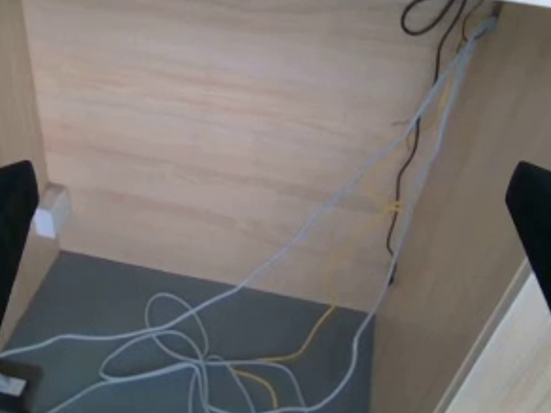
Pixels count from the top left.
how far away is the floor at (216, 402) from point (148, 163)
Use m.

0.497 meters

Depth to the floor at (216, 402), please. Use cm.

125.6 centimeters

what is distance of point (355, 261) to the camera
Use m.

1.340 meters

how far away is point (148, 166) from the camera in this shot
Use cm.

125.2 centimeters

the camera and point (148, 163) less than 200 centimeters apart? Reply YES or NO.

YES

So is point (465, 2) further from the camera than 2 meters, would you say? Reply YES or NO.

NO

